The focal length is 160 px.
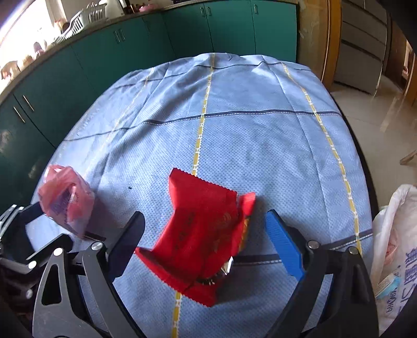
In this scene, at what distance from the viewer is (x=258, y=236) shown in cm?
11.2

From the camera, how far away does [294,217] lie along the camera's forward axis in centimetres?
11.3

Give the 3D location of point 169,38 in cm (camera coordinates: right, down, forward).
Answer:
(-37.9, -133.3, 120.5)

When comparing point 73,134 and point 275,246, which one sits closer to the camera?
point 275,246

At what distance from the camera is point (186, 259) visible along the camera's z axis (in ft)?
0.31

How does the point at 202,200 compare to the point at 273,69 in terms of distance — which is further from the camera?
the point at 273,69

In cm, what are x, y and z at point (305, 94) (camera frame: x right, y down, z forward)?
(15.6, -11.7, 19.8)

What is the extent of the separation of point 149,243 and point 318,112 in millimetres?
257

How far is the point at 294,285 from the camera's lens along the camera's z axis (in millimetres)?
83

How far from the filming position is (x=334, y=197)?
0.371 ft

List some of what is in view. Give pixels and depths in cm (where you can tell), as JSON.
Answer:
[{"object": "white-lined trash bag", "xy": [396, 249]}, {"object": "red snack packet", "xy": [201, 234], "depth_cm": 10.1}]

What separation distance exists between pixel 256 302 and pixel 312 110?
0.23m

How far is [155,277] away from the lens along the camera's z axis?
0.10 meters

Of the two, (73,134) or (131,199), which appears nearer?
(131,199)

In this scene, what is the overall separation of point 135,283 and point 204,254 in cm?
7.2

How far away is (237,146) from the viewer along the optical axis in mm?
163

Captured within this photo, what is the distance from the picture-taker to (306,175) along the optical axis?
0.431ft
